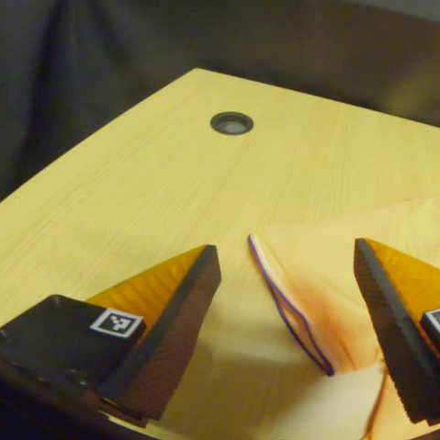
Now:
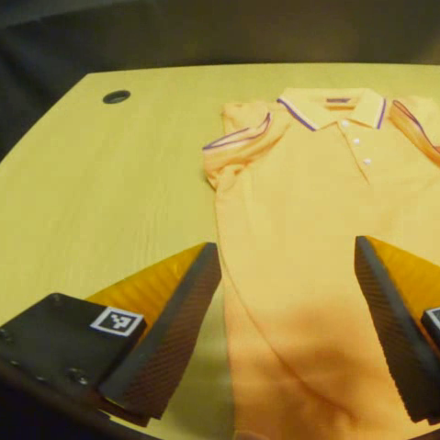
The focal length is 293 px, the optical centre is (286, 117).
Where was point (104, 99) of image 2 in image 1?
[216, 116]
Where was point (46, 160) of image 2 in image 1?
[91, 214]
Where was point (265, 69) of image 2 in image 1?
[439, 135]
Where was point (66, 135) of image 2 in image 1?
[137, 174]
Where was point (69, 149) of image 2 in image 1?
[135, 207]
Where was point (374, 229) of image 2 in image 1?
out of view
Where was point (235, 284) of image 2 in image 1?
out of view
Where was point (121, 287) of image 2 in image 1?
on the gripper
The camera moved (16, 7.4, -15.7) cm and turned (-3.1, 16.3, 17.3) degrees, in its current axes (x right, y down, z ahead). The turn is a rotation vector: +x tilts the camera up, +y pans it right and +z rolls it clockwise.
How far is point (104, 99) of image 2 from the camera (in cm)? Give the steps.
In image 1: (216, 116)
Lens distortion: too large to triangulate
Depth ≈ 49.7 cm
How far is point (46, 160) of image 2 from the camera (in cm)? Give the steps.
In image 1: (91, 214)
Lens distortion: too large to triangulate
Depth ≈ 32.1 cm
